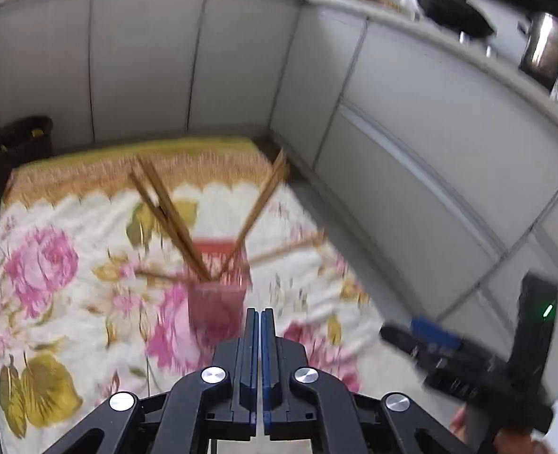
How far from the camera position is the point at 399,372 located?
39.3 centimetres

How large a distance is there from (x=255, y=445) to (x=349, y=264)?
0.774 m

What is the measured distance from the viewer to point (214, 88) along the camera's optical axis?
43.23 inches

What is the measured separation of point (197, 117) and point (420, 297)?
1.104 m

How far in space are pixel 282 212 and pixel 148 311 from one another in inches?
12.95

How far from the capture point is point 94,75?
2.569 ft

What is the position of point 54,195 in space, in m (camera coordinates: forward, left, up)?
(0.447, 0.438, 0.071)

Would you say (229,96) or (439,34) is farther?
(229,96)

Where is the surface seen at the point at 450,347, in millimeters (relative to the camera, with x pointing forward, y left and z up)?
(241, -176, -118)

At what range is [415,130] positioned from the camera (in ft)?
2.401

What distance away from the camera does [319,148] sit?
3.629 feet

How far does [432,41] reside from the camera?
57.9cm

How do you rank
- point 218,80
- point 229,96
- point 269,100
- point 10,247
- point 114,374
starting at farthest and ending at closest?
point 269,100 > point 229,96 > point 218,80 > point 10,247 > point 114,374

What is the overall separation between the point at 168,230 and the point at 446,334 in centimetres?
31.3

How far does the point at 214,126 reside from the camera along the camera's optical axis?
1.248 meters

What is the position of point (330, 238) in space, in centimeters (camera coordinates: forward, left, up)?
(105.6, -18.8, -3.9)

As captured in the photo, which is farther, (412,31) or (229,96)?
(229,96)

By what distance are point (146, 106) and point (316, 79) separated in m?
0.669

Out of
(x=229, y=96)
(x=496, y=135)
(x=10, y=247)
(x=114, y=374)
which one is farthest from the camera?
(x=229, y=96)

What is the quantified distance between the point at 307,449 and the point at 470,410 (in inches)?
8.61

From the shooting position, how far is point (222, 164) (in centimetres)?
64.8

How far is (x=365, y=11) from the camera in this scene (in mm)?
714

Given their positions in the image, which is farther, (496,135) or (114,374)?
(496,135)
